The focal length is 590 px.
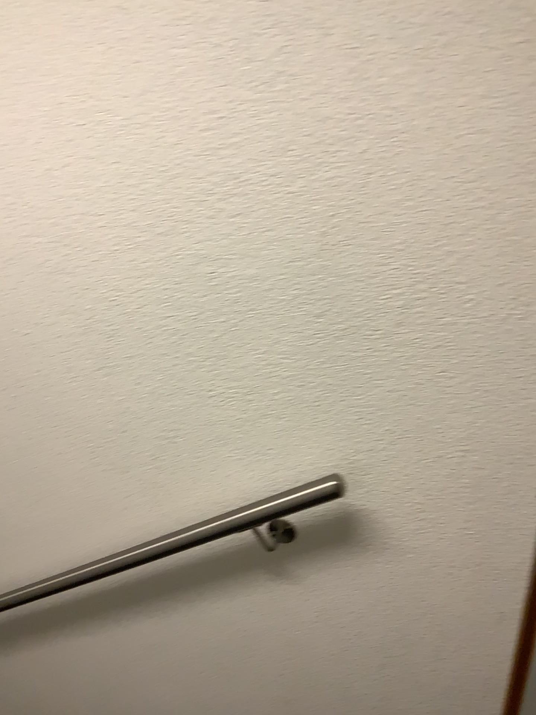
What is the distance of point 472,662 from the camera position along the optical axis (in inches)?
45.4

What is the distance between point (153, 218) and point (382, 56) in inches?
17.6

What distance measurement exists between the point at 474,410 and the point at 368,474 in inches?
8.9

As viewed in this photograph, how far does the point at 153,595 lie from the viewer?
137 centimetres

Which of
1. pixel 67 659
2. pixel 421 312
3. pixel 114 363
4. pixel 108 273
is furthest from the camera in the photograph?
pixel 67 659

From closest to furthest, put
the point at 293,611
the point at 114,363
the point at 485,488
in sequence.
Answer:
the point at 485,488
the point at 114,363
the point at 293,611

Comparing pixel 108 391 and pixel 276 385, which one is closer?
pixel 276 385

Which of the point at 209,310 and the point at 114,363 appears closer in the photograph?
the point at 209,310

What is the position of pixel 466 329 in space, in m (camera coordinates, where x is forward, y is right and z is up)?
(0.92, 0.31, 0.03)

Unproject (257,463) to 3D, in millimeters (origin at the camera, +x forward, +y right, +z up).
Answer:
(1155, -19, -222)

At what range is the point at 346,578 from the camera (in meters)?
1.17

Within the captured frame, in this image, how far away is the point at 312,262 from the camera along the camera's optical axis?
96 centimetres

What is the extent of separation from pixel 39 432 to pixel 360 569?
2.38ft

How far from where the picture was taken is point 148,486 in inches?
48.7

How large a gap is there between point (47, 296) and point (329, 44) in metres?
0.67

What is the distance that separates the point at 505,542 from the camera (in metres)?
1.04

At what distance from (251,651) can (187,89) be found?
1.16 m

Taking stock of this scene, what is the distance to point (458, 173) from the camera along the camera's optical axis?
84cm

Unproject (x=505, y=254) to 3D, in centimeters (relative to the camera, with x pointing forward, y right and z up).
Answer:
(86, 35, 14)

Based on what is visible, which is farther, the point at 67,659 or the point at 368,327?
the point at 67,659

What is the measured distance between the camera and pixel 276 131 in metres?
0.89

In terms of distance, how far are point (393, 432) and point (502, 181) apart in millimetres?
440

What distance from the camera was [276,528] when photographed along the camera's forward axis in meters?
1.16
